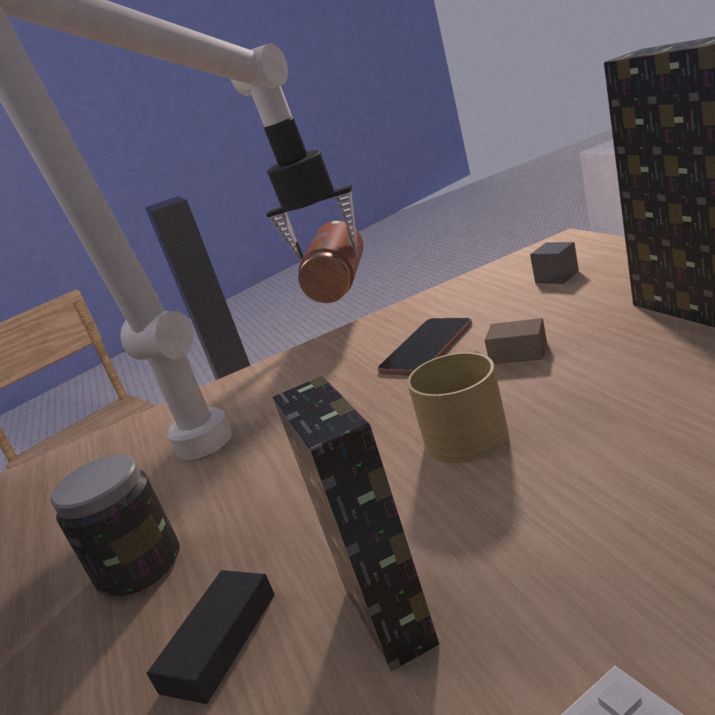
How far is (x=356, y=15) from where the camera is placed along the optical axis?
515.6 centimetres

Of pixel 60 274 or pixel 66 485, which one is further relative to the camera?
pixel 60 274

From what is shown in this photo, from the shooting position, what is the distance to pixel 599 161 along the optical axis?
9.395 ft

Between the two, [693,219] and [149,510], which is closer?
[149,510]

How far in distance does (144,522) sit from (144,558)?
0.032m

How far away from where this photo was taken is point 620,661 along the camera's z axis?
408mm

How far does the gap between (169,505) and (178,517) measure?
0.099ft

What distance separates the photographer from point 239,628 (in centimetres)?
50.1

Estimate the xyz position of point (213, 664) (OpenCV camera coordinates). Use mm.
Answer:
(-102, 217, 473)

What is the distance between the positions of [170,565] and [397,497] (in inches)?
8.49

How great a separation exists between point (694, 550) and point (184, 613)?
0.396m

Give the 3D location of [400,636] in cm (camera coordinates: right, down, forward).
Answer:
(2.8, 18.3, 44.1)

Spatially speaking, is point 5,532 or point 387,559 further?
point 5,532

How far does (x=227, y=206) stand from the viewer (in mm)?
4646

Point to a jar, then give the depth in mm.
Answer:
(329,263), 960 mm

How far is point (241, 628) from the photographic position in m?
0.504

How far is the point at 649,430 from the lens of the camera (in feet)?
1.975

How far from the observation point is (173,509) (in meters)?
0.707

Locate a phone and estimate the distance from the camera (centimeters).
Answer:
(425, 344), 88.4 centimeters
